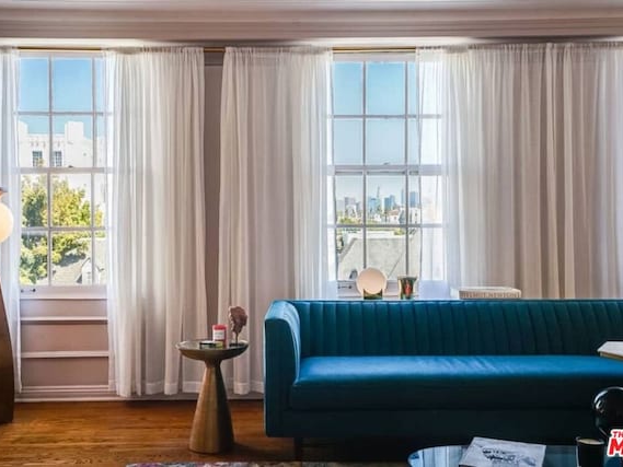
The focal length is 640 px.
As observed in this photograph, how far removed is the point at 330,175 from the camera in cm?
464

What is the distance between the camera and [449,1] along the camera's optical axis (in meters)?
4.24

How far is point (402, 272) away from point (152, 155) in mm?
1977

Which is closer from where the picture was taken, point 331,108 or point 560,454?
point 560,454

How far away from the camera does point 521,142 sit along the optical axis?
4.50 meters

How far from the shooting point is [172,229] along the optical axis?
4451 mm

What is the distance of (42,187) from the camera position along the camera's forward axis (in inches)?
183

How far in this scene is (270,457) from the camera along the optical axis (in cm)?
335

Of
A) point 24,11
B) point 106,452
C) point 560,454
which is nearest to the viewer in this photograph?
point 560,454

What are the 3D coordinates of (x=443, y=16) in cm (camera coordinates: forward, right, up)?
(440, 91, 150)

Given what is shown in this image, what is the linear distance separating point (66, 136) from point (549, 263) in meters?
3.58

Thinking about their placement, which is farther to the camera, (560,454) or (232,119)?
(232,119)

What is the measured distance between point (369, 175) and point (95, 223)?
2042 mm

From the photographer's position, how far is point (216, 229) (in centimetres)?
460

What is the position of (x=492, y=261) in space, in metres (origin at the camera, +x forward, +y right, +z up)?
(4.48, 1.27, -0.20)

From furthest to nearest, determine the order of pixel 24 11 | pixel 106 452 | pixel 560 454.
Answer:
pixel 24 11 > pixel 106 452 > pixel 560 454

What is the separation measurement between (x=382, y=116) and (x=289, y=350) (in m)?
2.15

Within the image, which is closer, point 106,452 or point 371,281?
point 106,452

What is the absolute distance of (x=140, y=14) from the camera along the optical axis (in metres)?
4.36

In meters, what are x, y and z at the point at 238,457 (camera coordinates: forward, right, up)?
(3.35, -0.39, -1.18)

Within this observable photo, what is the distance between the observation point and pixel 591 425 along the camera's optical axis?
10.7 ft

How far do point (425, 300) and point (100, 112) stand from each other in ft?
8.74

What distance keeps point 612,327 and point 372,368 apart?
158 cm
